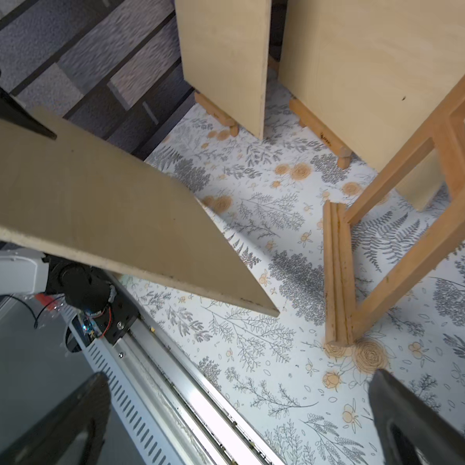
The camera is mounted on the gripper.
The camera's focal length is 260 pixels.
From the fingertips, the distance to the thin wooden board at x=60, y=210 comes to 18cm.
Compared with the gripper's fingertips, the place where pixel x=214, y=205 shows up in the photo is higher.
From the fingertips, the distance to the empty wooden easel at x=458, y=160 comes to 21cm.
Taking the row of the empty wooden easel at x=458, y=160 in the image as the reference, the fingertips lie below it.
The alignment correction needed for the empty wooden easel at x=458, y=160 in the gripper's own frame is 16cm right and 5cm up.
